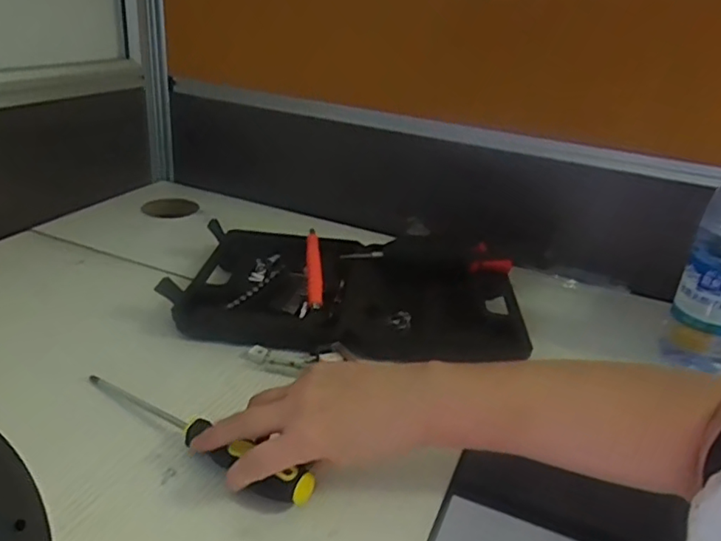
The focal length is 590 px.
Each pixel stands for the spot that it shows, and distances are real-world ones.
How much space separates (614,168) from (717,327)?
0.695ft

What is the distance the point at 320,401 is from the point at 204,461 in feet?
0.363

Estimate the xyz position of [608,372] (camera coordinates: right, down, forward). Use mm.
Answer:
(172, 71, 407)

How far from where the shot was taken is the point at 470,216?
816 mm

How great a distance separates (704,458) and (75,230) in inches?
28.75

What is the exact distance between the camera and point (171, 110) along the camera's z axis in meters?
0.912

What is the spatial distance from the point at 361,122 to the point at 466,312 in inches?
12.29

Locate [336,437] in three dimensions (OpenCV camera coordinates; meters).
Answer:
(-0.015, 0.104, 0.364)

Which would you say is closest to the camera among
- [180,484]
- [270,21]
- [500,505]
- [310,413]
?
[310,413]

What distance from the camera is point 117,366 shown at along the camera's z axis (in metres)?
0.507

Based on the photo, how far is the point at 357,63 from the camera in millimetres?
777

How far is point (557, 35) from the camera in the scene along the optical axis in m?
0.494

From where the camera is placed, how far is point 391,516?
37.0 centimetres

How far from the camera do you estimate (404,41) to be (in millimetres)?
676

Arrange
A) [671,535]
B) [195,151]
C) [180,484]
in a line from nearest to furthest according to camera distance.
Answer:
[180,484]
[671,535]
[195,151]

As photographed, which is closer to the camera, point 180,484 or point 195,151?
point 180,484

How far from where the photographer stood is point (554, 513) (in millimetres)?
560

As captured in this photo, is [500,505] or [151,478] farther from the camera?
[500,505]

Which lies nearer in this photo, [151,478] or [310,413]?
[310,413]

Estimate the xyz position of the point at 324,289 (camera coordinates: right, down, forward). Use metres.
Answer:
(-0.038, 0.020, 0.625)

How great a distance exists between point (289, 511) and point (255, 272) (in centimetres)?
33.2

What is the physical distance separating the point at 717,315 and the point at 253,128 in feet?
2.062

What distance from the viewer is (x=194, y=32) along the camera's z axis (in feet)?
3.026
